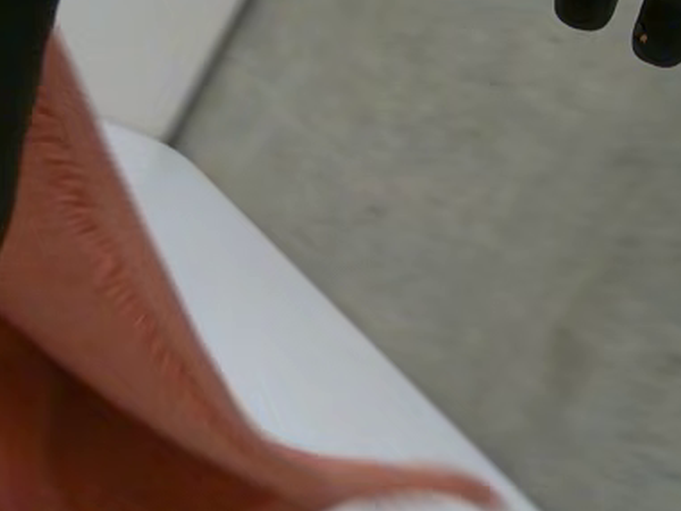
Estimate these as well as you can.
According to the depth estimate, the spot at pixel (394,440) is 49.2cm from the camera.
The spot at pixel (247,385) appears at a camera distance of 44.3cm.
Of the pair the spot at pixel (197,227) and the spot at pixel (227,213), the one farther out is the spot at pixel (227,213).
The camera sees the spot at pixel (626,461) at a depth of 49.7cm.
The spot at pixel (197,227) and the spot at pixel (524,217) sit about 30.0cm from each other.
